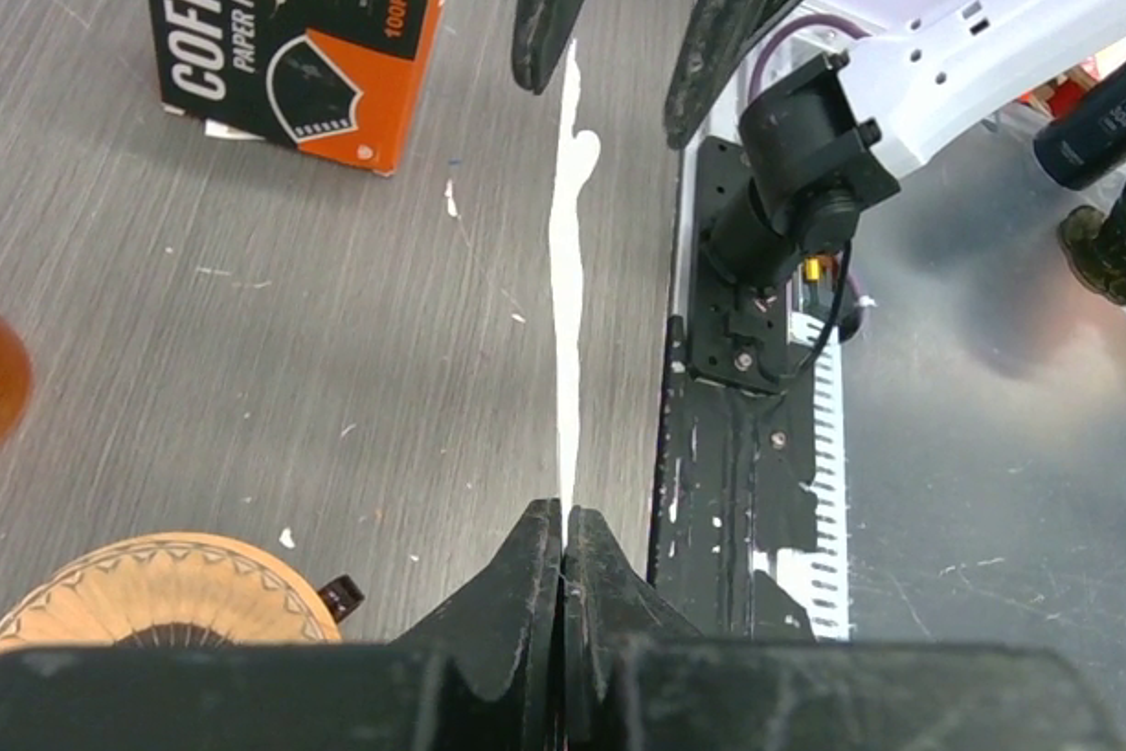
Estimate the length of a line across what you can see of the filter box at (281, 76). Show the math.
True size ~ 14.6 cm
Edge pixels: (158, 76), (423, 76)
Apparent size = 423 - 158 = 265 px
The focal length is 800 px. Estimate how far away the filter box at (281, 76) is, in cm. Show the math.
Distance = focal length * true size / apparent size = 800 * 14.6 / 265 = 44.1 cm
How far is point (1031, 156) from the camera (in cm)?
72.4
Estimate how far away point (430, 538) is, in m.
0.413
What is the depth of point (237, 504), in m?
0.387
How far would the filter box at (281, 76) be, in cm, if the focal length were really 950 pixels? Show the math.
Distance = focal length * true size / apparent size = 950 * 14.6 / 265 = 52.3 cm
